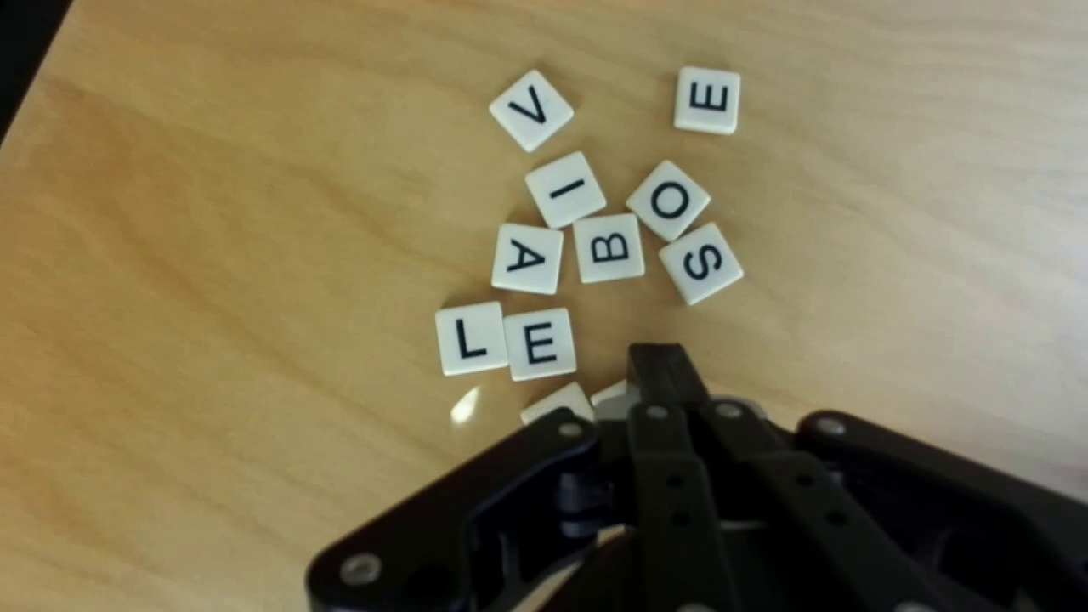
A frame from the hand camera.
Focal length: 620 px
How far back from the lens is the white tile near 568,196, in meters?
about 0.181m

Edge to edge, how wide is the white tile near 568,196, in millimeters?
about 19mm

